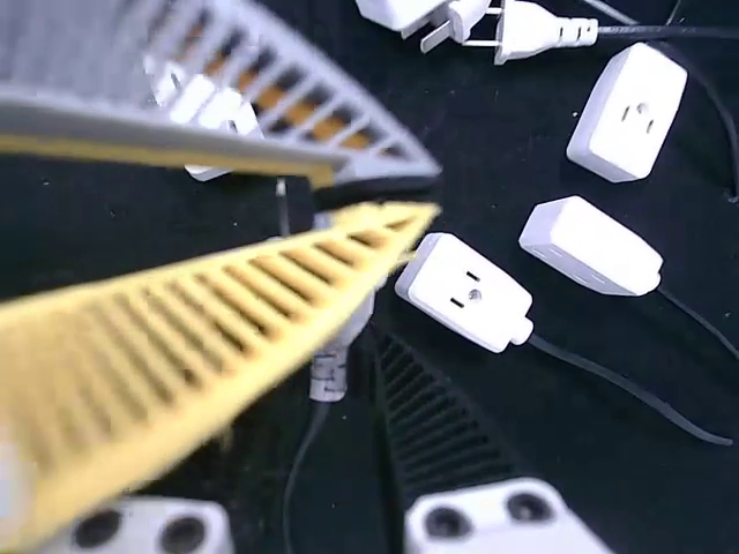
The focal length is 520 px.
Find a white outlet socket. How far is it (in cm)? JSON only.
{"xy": [469, 289], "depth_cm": 20.1}
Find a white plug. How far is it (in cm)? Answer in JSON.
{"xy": [331, 353], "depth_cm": 12.0}
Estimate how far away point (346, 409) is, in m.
0.216
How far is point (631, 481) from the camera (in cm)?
24.3
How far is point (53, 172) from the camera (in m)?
0.192
